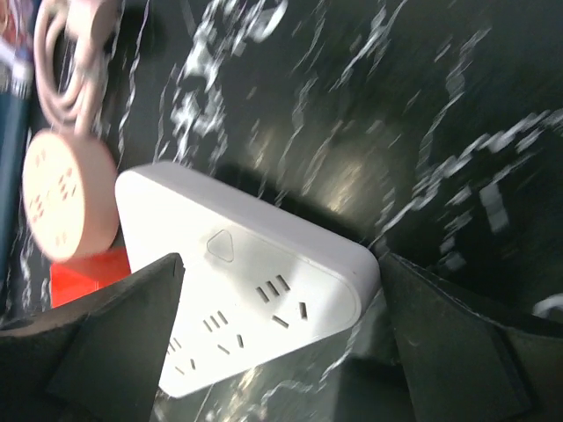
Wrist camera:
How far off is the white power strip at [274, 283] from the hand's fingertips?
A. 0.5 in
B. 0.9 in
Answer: A. 0.5 in
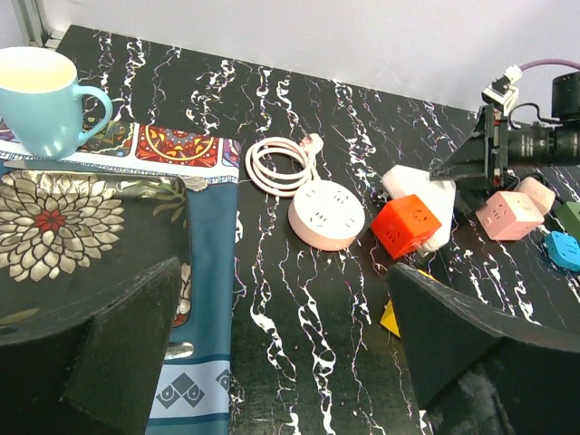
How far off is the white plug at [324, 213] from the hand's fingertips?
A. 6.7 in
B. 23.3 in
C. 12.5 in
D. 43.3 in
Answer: C. 12.5 in
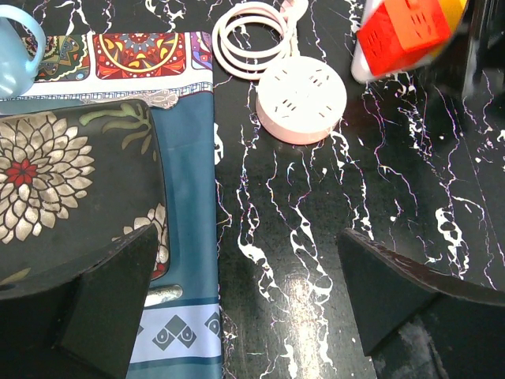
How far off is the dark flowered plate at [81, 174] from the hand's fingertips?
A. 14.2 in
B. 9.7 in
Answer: B. 9.7 in
